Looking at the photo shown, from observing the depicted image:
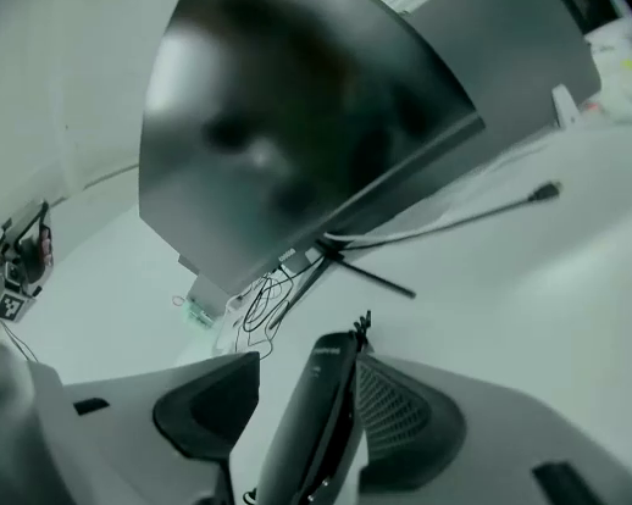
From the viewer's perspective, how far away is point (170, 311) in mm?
1099

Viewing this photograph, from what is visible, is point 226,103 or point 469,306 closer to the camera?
point 469,306

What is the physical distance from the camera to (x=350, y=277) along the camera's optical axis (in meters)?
0.320

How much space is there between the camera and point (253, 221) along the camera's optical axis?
0.297 metres

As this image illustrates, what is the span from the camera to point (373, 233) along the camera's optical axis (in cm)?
36.8

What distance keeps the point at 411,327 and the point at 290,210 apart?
0.709 ft

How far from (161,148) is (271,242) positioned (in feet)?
0.875

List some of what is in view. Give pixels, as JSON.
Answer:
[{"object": "telephone", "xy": [317, 447]}]

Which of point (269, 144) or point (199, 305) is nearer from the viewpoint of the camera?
point (269, 144)

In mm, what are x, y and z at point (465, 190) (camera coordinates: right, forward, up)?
(235, 245, 99)

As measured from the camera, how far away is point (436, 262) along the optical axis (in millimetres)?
210

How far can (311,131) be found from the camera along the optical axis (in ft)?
0.627

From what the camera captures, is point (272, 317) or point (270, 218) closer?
point (270, 218)

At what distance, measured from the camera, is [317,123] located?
7.28 inches

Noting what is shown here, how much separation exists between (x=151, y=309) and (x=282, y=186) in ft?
4.849

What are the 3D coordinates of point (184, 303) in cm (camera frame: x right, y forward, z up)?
(-82.4, 97.1, -31.1)

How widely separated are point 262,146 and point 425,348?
0.291m

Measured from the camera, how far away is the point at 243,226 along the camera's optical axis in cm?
30.9
